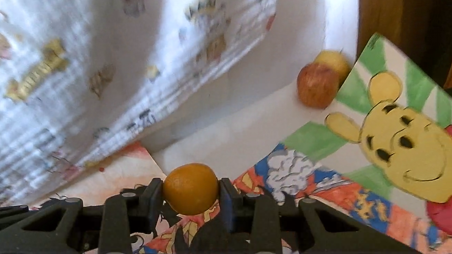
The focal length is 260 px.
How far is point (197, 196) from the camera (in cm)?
13.7
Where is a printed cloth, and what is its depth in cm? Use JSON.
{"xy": [70, 13], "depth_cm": 18.5}
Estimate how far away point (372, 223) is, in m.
0.183
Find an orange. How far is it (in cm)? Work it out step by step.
Position in the image: (190, 187)
Endpoints: (168, 202), (215, 175)
Apparent size = √((215 − 168)² + (202 − 175)²) = 54 px
Physical size ≈ 3.1 cm
Depth = focal length × physical size ÷ apparent size = 260 × 3.1 ÷ 54 = 14.9 cm
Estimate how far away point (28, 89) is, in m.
0.197
